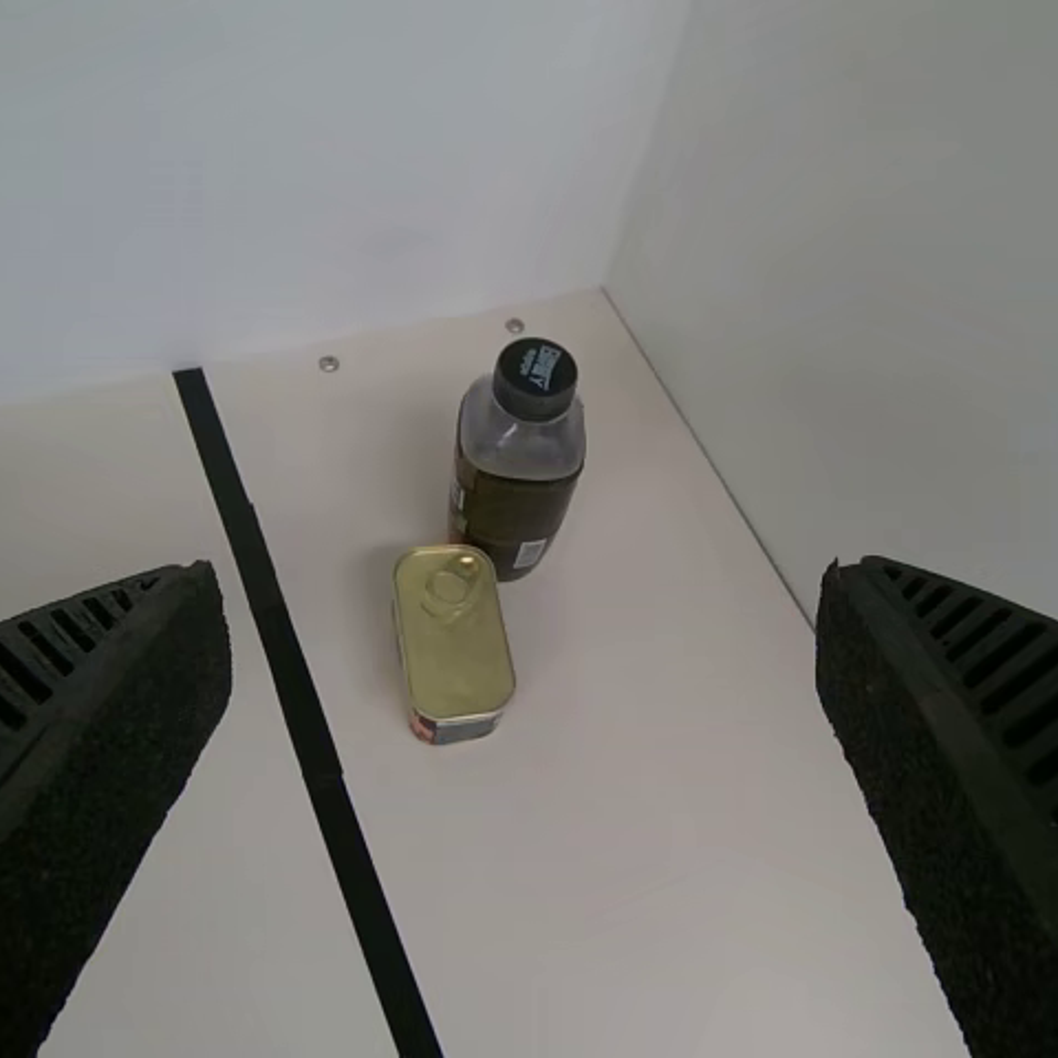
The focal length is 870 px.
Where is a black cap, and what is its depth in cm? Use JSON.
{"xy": [536, 375], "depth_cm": 41.0}
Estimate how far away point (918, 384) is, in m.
0.442
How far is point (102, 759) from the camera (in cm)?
8.2
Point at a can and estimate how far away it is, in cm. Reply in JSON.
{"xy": [455, 649], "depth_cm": 45.7}
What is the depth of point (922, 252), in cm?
41.6
